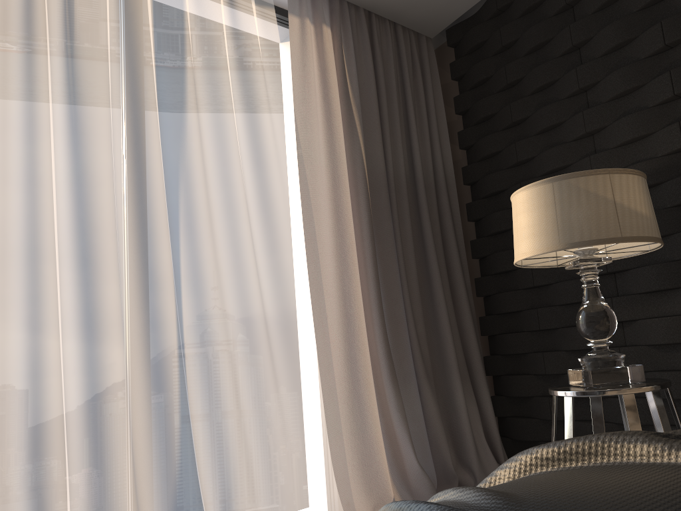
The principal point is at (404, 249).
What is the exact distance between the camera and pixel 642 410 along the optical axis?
2244mm

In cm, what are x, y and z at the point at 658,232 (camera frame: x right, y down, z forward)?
(77, -5, 177)

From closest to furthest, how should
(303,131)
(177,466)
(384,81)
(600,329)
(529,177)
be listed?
(600,329) < (177,466) < (303,131) < (529,177) < (384,81)

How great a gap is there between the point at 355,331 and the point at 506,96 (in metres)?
1.39

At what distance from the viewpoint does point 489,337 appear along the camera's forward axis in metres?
2.99

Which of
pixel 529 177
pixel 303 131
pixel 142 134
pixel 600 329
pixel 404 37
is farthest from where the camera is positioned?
pixel 404 37

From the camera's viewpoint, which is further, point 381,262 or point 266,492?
point 381,262

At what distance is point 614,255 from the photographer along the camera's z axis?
81.2 inches

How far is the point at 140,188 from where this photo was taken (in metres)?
2.06

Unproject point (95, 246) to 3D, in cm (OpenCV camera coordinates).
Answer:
(-100, -1, 188)

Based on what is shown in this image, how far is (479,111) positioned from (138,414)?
82.0 inches

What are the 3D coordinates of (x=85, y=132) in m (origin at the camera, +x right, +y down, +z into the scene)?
(-1.06, -0.39, 1.93)

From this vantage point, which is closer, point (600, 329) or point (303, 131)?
point (600, 329)

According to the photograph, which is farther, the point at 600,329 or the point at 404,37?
the point at 404,37

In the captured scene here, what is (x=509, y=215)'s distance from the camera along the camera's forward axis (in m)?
2.85

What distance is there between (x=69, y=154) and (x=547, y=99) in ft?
6.44

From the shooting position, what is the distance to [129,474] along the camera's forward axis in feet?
5.98

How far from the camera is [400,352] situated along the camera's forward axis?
2635 millimetres

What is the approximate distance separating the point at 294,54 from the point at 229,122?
1.73 feet

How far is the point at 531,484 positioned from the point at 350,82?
2427mm

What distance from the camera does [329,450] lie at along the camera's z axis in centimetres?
242

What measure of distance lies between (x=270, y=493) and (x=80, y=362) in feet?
2.76

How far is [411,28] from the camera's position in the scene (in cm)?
323
